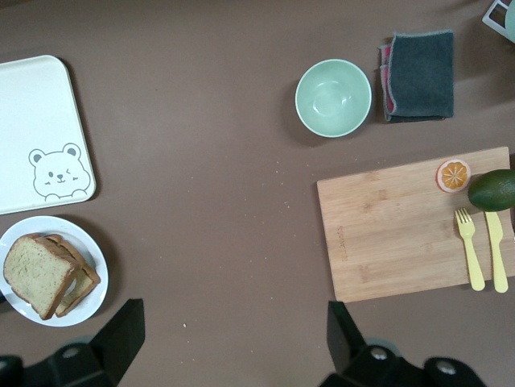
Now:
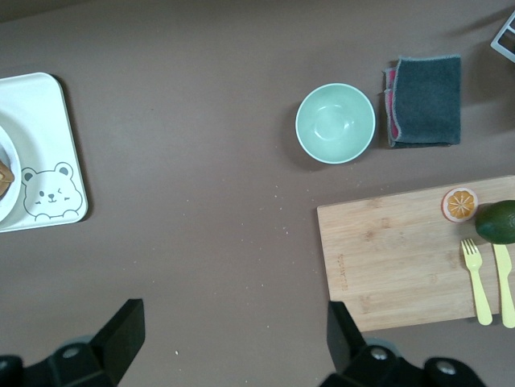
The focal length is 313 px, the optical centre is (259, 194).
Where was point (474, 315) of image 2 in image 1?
[468, 282]
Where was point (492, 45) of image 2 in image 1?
[483, 20]
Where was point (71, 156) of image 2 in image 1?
[78, 136]
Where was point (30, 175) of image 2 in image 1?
[39, 156]
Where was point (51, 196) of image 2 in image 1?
[60, 176]
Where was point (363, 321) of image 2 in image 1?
[362, 290]
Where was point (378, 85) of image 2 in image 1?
[374, 61]
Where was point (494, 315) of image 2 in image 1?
[486, 281]
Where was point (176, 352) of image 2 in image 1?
[184, 325]
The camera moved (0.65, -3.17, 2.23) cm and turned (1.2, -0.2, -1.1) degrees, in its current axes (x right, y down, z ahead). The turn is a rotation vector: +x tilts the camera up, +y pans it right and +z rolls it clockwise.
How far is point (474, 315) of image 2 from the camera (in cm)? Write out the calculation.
Same point in image 1: (468, 282)
Lens distortion: small
With the camera's turn undone = (468, 282) rotated by (-1.2, 0.2, 1.1) degrees = (469, 293)
Disparity in y = 293 - 315 = -22 px
Pixels from centre = 293 - 194 = 99 px
Depth = (focal length * move down - pixels from centre * move ahead) / disparity = (313 * (-3.17) - 99 * 2.23) / (-22) = (-992.21 - 220.77) / (-22) = -1212.98 / (-22) = 55.1 cm
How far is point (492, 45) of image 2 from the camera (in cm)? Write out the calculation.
Same point in image 1: (483, 20)
Lens distortion: small
With the camera's turn undone = (483, 20) rotated by (-1.2, 0.2, 1.1) degrees = (485, 32)
Disparity in y = 32 - 45 = -13 px
Pixels from centre = 32 - 194 = -162 px
Depth = (focal length * move down - pixels from centre * move ahead) / disparity = (313 * (-3.17) - (-162) * 2.23) / (-13) = (-992.21 - (-361.26)) / (-13) = -630.95 / (-13) = 48.5 cm
